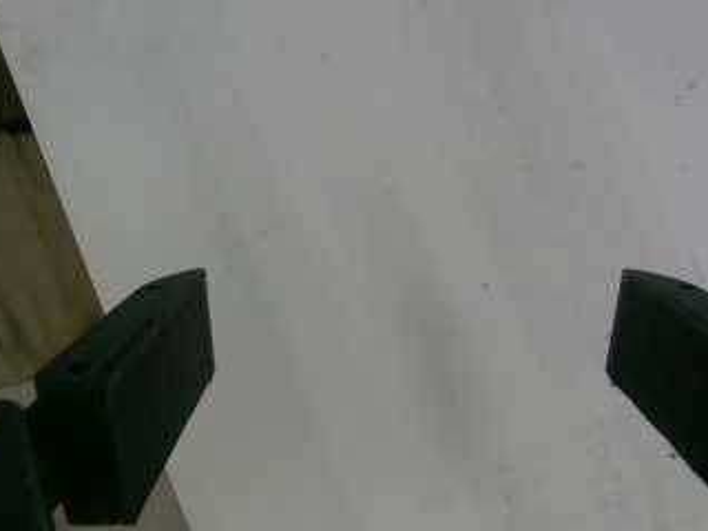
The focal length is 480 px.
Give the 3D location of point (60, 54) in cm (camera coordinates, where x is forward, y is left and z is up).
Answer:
(22.5, 13.6, 9.8)

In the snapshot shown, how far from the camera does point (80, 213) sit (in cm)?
22.4

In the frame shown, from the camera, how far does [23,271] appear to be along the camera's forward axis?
32.7 centimetres

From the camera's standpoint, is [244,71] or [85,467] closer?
[85,467]

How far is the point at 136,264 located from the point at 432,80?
15.6cm

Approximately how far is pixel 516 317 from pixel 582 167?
70 mm

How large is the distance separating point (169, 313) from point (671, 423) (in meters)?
0.087

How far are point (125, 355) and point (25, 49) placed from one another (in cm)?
23.1

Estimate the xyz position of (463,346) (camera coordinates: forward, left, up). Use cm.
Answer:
(20.6, -4.7, -3.5)

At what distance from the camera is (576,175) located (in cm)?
20.2

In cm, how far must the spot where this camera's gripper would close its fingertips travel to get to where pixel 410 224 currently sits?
10.0

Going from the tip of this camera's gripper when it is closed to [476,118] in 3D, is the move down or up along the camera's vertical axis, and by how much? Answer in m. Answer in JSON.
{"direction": "up", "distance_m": 0.070}

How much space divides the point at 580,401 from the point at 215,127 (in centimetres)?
19.9

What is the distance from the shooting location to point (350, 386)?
211 millimetres

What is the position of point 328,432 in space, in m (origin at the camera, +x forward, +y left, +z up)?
(0.212, 0.011, -0.073)

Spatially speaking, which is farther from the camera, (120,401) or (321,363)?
(321,363)

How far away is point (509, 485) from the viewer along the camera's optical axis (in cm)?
20.3

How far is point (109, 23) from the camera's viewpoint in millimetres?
222

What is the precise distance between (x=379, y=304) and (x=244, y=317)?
2.38 inches

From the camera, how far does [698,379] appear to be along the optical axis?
0.075 meters

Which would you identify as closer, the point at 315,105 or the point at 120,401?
the point at 120,401

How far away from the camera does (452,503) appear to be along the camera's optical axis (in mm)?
206

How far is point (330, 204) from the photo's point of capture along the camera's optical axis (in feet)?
0.696

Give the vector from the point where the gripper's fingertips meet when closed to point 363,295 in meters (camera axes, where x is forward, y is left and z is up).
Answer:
(0.098, 0.007, -0.007)

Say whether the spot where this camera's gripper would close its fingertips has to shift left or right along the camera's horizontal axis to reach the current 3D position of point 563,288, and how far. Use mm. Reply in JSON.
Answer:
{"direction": "right", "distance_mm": 78}
